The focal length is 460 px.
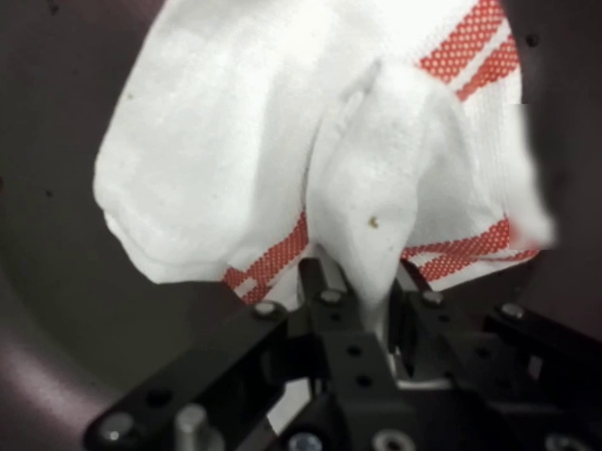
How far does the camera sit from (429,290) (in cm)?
14.1

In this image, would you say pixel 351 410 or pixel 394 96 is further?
pixel 394 96

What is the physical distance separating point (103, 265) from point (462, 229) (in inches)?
5.68

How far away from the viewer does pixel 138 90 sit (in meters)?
0.147

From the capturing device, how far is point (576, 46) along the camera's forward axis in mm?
158

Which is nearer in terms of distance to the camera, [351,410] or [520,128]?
[351,410]

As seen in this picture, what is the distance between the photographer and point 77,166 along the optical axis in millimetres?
175

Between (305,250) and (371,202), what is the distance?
0.035m

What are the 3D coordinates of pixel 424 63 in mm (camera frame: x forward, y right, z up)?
(145, 38, 50)

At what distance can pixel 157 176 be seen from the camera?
155 millimetres

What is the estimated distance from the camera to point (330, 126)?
0.147 m

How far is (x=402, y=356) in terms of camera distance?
14.1 centimetres

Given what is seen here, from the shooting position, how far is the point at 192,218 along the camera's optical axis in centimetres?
15.8

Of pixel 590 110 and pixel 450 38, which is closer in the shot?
pixel 450 38

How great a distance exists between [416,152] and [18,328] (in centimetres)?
18.3

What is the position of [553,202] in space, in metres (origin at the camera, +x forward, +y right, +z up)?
(0.185, 0.097, 0.009)

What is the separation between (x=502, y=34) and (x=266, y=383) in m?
0.125
